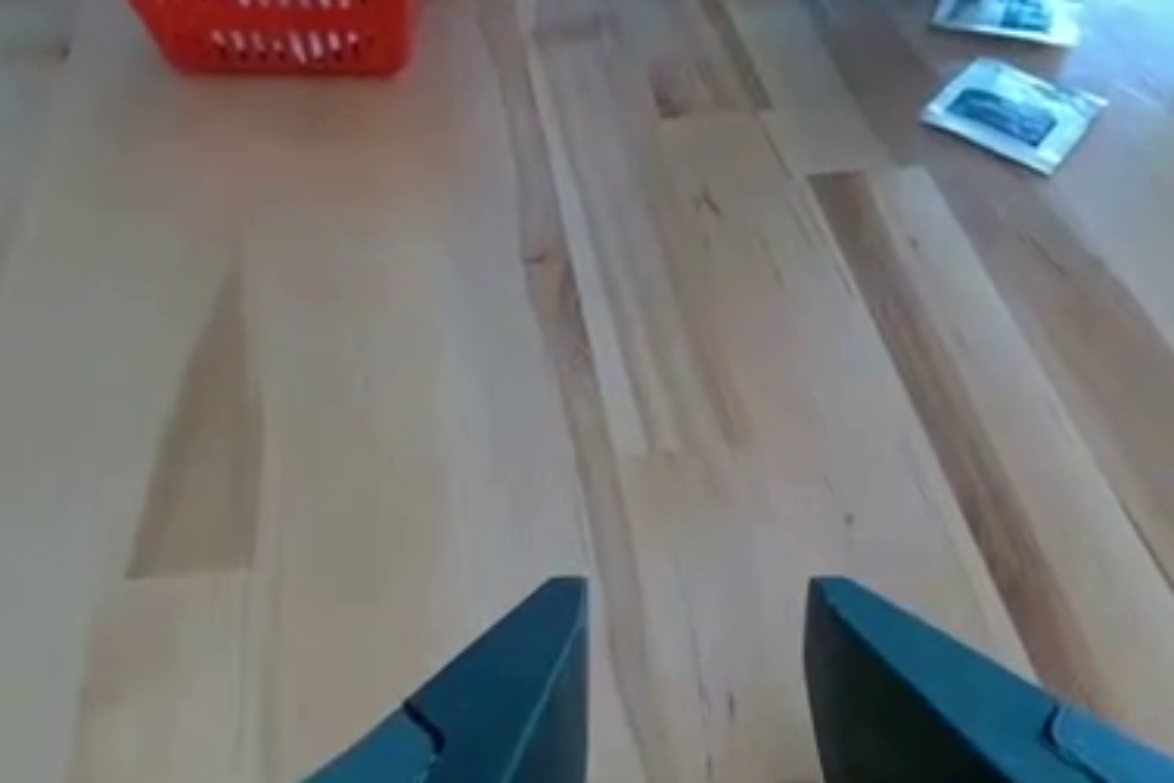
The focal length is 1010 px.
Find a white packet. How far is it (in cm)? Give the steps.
Location: (1001, 110)
Endpoints: (947, 84), (1079, 138)
Span in pixels = √((1079 - 947)² + (138 - 84)²) = 143 px
Physical span ≈ 5.4 cm
Distance = focal length × physical span / span in pixels = 1010 × 5.4 / 143 = 38.1 cm
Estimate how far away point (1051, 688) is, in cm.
24.0
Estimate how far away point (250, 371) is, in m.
0.29
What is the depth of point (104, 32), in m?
0.40
